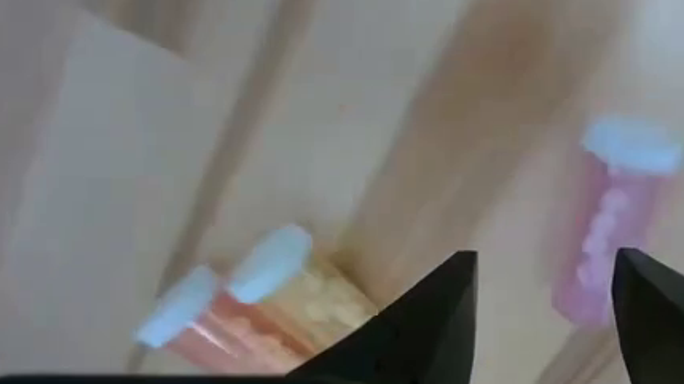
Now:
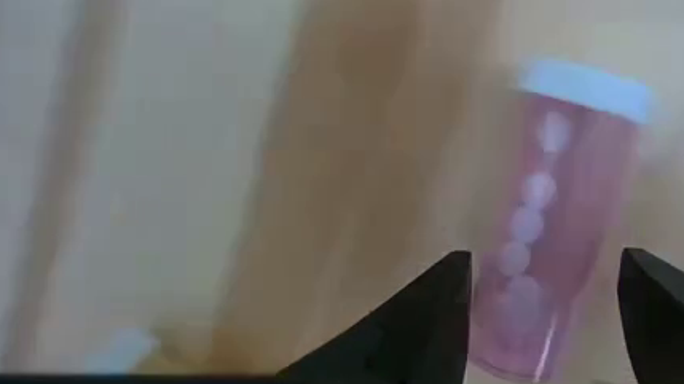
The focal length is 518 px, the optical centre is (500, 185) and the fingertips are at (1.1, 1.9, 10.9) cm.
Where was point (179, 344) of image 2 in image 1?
[317, 236]
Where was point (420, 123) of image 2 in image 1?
[520, 128]
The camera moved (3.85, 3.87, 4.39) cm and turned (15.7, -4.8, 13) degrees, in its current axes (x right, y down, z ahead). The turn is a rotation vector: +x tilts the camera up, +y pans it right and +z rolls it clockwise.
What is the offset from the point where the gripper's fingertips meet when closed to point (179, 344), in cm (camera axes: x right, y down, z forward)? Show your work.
Match in image 1: (317, 236)
Lens distortion: small
Without the rotation = (317, 236) rotated by (-15.7, 4.8, -13) degrees = (386, 421)
Disparity in x = 386 - 179 = 207 px
Pixels from centre = 386 - 500 = -114 px
Depth = (focal length * move right - pixels from centre * move ahead) / disparity = (518 * 3.85 - (-114) * 4.39) / 207 = (1994.3 - (-500.46)) / 207 = 2494.76 / 207 = 12.1 cm
Right of the camera = (x - centre x) * depth / focal length = (179 - 500) * 12.1 / 518 = -7.5 cm
Down from the camera = (y - centre y) * depth / focal length = (344 - 185) * 12.1 / 518 = 3.7 cm
From the fingertips = (right, down, depth) - fingertips = (-7.5, 3.7, 12.1) - (1.1, 1.9, 10.9) = (-8.6, 1.8, 1.2) cm
Would the fingertips close on that exact spot? no
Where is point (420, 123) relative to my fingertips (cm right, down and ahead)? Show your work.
Match in image 1: (520, 128)
Lens distortion: small
Without the rotation = (520, 128) rotated by (-15.7, 4.8, -13) degrees = (567, 262)
Disparity in x = 567 - 420 = 147 px
Pixels from centre = 567 - 500 = 67 px
Depth = (focal length * move right - pixels from centre * move ahead) / disparity = (518 * 3.85 - 67 * 4.39) / 147 = (1994.3 - 294.13) / 147 = 1700.17 / 147 = 11.6 cm
Right of the camera = (x - centre x) * depth / focal length = (420 - 500) * 11.6 / 518 = -1.8 cm
Down from the camera = (y - centre y) * depth / focal length = (123 - 185) * 11.6 / 518 = -1.4 cm
From the fingertips = (right, down, depth) - fingertips = (-1.8, -1.4, 11.6) - (1.1, 1.9, 10.9) = (-2.9, -3.3, 0.7) cm
Would the fingertips close on that exact spot? no
